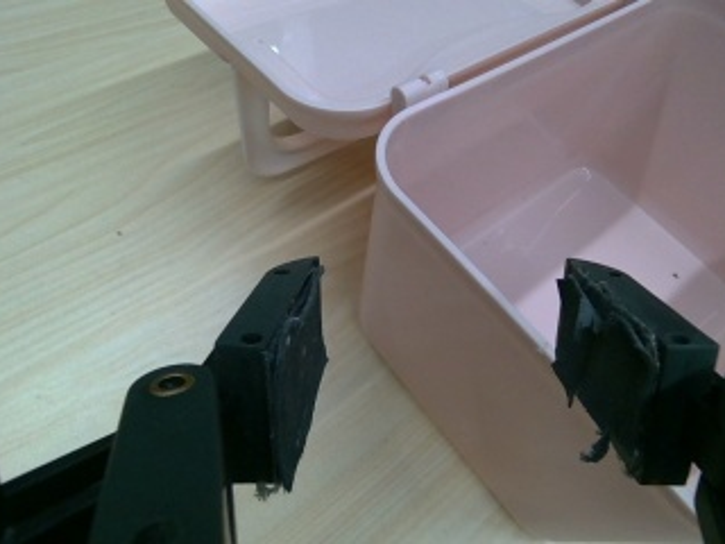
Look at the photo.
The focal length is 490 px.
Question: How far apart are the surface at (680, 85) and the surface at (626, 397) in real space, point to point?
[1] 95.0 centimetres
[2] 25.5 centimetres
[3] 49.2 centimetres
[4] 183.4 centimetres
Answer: 2

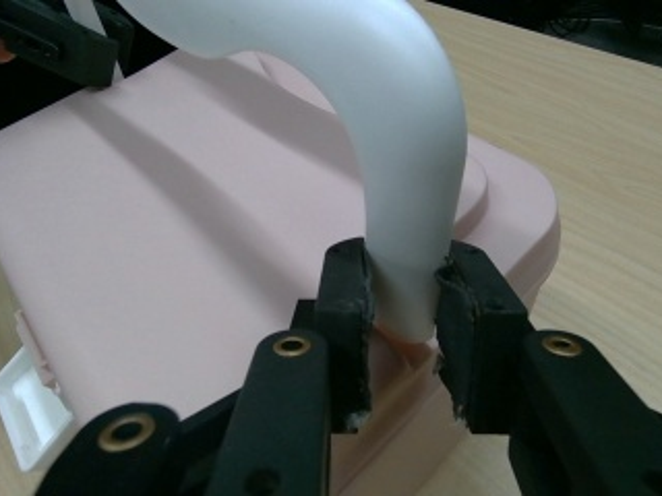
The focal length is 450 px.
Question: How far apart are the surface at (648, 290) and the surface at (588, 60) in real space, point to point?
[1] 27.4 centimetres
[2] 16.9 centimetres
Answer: 1

